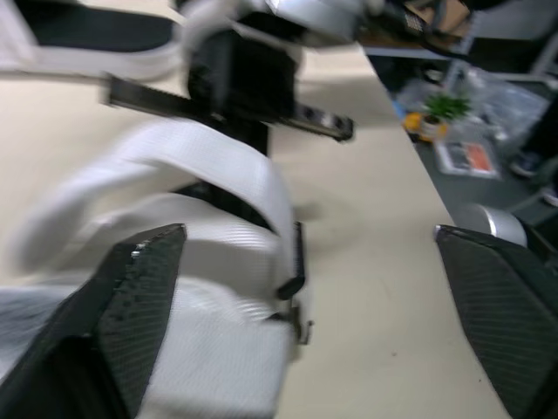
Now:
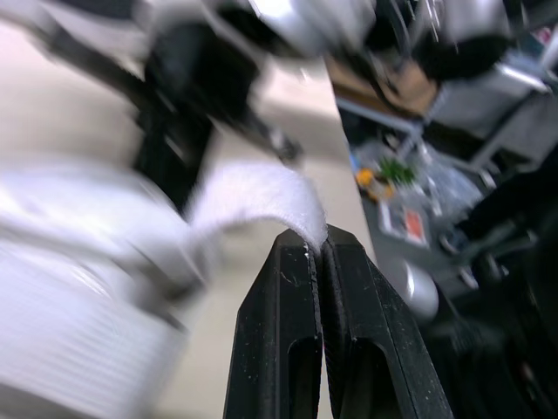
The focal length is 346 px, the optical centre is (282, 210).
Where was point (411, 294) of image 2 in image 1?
[493, 232]
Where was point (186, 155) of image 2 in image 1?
hidden
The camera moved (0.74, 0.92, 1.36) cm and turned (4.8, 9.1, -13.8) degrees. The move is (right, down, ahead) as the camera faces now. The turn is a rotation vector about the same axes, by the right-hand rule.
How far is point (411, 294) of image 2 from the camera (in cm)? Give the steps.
Match in image 1: (493, 232)
Lens distortion: small
Without the rotation = (493, 232) rotated by (-4.8, -9.1, 13.8) degrees = (413, 299)
Disparity in y = 299 - 294 = 5 px, too small to triangulate
Depth ~ 38.5 cm
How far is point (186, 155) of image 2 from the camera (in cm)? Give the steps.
Match in image 1: hidden, so can't triangulate
Depth ~ 15.4 cm
